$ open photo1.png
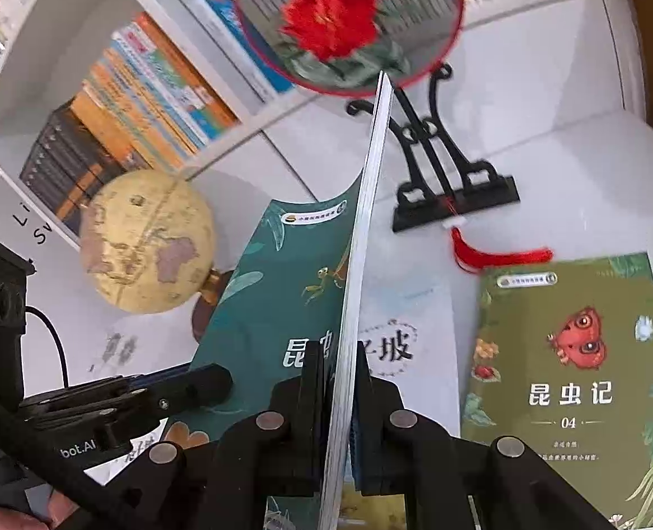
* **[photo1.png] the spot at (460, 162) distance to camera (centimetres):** 33.4
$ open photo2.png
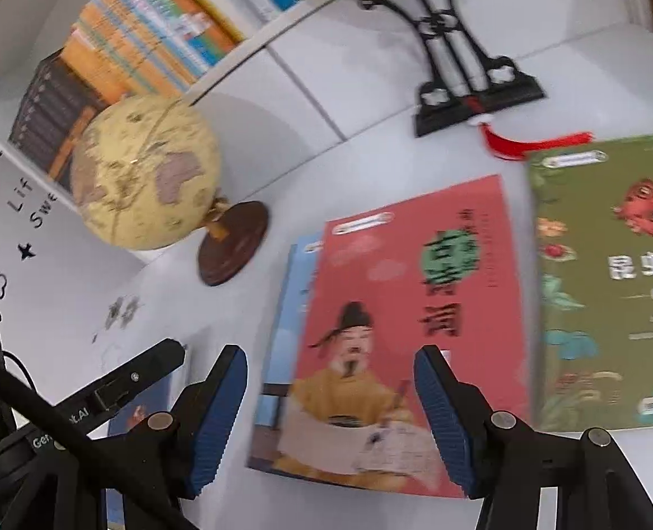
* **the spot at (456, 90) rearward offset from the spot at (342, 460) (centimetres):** 16.8
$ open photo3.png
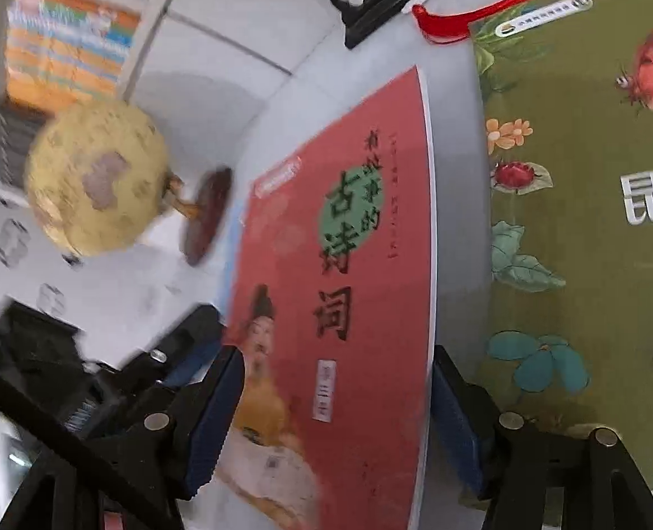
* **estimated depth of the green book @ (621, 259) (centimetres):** 7.4
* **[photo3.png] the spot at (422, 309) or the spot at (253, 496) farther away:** spot at (253, 496)
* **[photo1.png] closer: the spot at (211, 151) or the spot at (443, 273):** spot at (443, 273)
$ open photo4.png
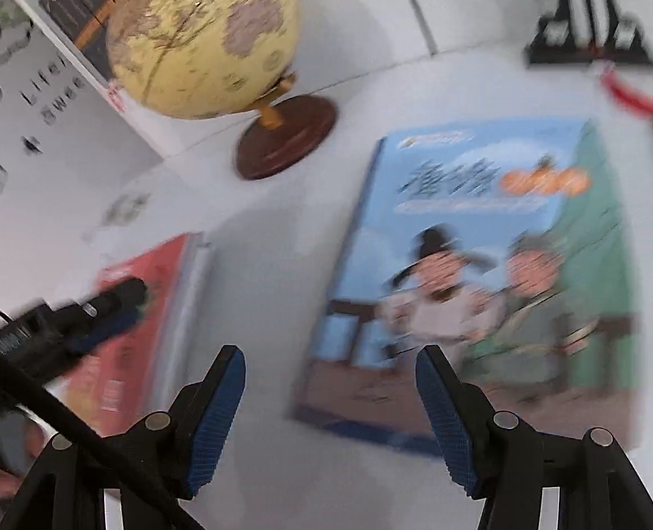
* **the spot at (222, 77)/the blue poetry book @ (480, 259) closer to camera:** blue poetry book @ (480, 259)
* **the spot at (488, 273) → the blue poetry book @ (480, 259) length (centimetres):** 1.0
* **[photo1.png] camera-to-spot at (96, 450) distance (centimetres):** 8.8
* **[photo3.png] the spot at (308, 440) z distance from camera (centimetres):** 13.7
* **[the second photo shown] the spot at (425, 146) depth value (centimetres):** 34.5
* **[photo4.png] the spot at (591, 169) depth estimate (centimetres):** 16.0
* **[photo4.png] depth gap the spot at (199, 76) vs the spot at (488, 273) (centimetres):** 6.6
